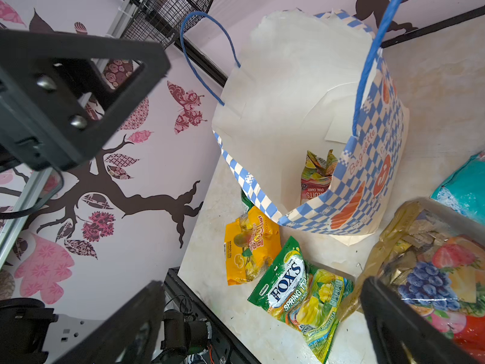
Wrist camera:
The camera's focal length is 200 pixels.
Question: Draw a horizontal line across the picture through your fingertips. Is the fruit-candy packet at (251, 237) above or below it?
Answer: Above.

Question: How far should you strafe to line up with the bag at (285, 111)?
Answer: 46 millimetres to the right.

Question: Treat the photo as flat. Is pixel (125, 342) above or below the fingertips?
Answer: Below.

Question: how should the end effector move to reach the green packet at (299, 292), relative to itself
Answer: 67 millimetres to the right, 269 millimetres down and 190 millimetres forward.

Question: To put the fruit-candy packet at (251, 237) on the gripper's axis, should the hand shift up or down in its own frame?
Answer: Down.

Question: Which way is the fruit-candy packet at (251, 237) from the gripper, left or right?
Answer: Left.

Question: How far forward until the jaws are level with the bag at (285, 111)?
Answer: 410 millimetres.

